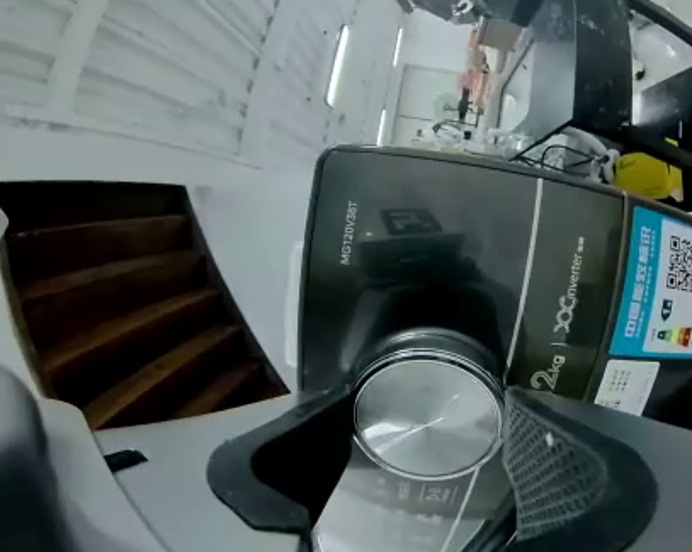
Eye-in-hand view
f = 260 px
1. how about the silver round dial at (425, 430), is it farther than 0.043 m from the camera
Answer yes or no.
Yes.
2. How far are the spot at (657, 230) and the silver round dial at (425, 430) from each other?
Approx. 13.0 cm.
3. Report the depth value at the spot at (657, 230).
Approx. 5.6 cm.
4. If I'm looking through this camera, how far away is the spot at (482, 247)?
Approx. 8.7 cm.
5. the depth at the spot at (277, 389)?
Approx. 181.0 cm.
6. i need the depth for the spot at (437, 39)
Approx. 420.4 cm.
